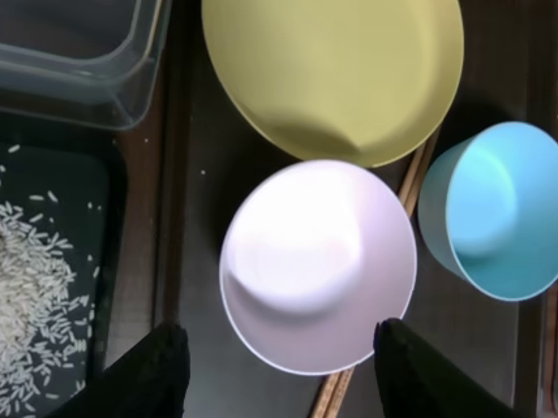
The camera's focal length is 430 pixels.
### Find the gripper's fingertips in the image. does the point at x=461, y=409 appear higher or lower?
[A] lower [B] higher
[A]

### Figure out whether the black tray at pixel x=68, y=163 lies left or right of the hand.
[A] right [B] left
[B]

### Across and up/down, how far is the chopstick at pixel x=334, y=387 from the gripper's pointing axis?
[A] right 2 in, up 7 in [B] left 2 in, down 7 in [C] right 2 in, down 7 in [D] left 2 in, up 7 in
[C]

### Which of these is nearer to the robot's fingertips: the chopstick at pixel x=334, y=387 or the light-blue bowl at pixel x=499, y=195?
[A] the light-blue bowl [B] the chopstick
[B]

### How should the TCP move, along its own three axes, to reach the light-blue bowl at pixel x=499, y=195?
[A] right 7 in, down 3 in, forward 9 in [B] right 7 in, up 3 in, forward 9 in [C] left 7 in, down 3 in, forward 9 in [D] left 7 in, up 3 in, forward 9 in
[A]

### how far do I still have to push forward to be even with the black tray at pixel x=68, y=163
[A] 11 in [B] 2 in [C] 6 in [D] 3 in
[C]

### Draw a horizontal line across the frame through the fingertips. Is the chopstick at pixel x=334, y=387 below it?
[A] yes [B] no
[A]

